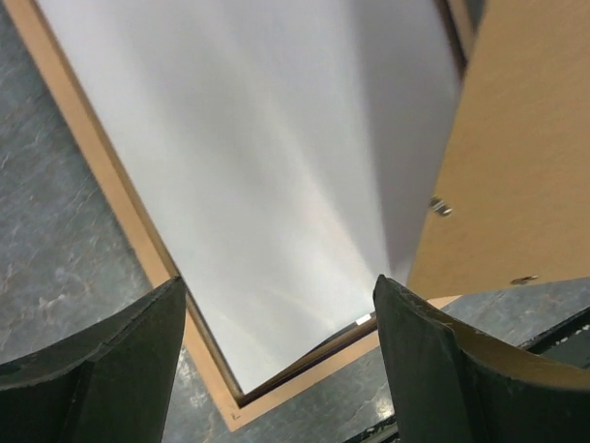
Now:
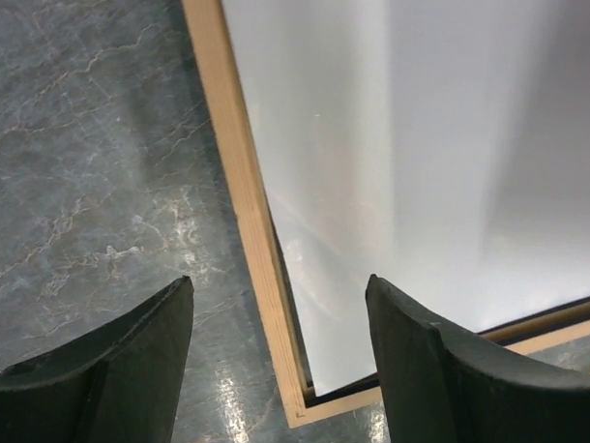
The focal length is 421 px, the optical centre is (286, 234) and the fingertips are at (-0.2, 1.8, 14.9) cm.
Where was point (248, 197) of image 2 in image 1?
[140, 234]
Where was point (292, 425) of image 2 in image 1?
[232, 428]
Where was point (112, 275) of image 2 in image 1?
[48, 322]
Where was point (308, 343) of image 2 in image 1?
[225, 349]
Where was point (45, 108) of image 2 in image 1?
out of view
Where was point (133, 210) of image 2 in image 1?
[56, 264]
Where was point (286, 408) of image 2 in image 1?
[222, 412]
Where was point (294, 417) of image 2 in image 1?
[231, 419]
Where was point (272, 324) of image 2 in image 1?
[187, 336]
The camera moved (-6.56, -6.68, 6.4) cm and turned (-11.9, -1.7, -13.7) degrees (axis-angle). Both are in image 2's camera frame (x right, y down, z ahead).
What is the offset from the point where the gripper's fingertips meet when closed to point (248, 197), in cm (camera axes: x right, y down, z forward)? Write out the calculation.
Same point in image 1: (140, 234)
Lens distortion: small
Without the rotation = (140, 234) rotated by (11.9, 1.7, 13.7) degrees = (164, 112)
Parallax in y = 112 - 197 = -85 px
Pixels from centre = 112 - 234 = -122 px
Depth = (focal length * move down - pixels from centre * move ahead) / parallax = (421 * (-6.68) - (-122) * 6.4) / (-85) = (-2812.28 - (-780.8)) / (-85) = -2031.48 / (-85) = 23.9 cm
Right of the camera = (x - centre x) * depth / focal length = (248 - 286) * 23.9 / 421 = -2.2 cm
Down from the camera = (y - centre y) * depth / focal length = (197 - 234) * 23.9 / 421 = -2.1 cm
From the fingertips = (right, down, depth) - fingertips = (-2.2, -2.1, 23.9) - (-0.2, 1.8, 14.9) = (-2.0, -3.9, 9.0) cm
Between the fingers? no
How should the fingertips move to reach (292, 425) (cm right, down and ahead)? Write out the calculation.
Same point in image 1: (232, 428)
Lens distortion: small
Without the rotation = (232, 428) rotated by (11.9, 1.7, 13.7) degrees = (216, 315)
Parallax in y = 315 - 425 = -110 px
Pixels from centre = 315 - 234 = 81 px
Depth = (focal length * move down - pixels from centre * move ahead) / parallax = (421 * (-6.68) - 81 * 6.4) / (-110) = (-2812.28 - 518.4) / (-110) = -3330.68 / (-110) = 30.3 cm
Right of the camera ≈ 0.4 cm
Down from the camera ≈ 13.9 cm
From the fingertips = (right, down, depth) - fingertips = (0.4, 13.9, 30.3) - (-0.2, 1.8, 14.9) = (0.6, 12.1, 15.4) cm
Between the fingers? no
